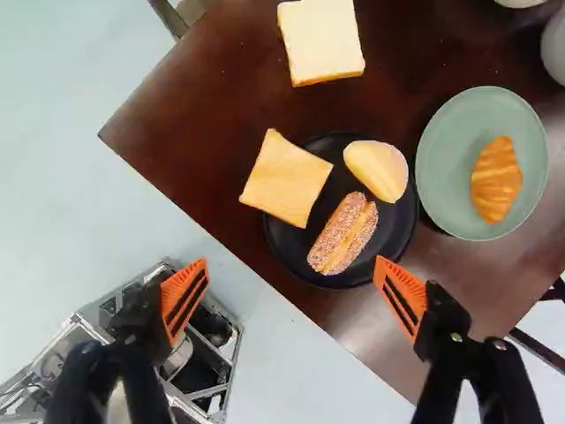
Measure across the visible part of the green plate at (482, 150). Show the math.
True size ≈ 25.5 cm
Edge pixels: (482, 87), (482, 240)
Size in pixels = 240 − 87 = 153 px
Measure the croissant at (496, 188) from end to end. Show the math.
True size ≈ 13.6 cm
Edge pixels: (496, 139), (496, 223)
Size in pixels = 223 − 139 = 84 px
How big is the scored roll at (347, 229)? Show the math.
True size ≈ 12.7 cm
Edge pixels: (318, 272), (367, 202)
Size in pixels = √((367 − 318)² + (272 − 202)²) = 85 px
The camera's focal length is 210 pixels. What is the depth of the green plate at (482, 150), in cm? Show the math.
Depth = focal length × true size ÷ size in pixels = 210 × 25.5 ÷ 153 = 35.0 cm
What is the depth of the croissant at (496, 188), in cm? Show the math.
Depth = focal length × true size ÷ size in pixels = 210 × 13.6 ÷ 84 = 34.0 cm
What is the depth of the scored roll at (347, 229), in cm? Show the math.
Depth = focal length × true size ÷ size in pixels = 210 × 12.7 ÷ 85 = 31.4 cm
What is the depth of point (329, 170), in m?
0.316
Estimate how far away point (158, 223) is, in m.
0.979
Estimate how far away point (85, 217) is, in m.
0.951
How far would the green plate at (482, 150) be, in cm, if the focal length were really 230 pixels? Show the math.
Depth = focal length × true size ÷ size in pixels = 230 × 25.5 ÷ 153 = 38.3 cm
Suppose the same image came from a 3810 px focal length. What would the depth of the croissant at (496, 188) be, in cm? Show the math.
Depth = focal length × true size ÷ size in pixels = 3810 × 13.6 ÷ 84 = 616.9 cm
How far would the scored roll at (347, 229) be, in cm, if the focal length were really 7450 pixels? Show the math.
Depth = focal length × true size ÷ size in pixels = 7450 × 12.7 ÷ 85 = 1113.1 cm
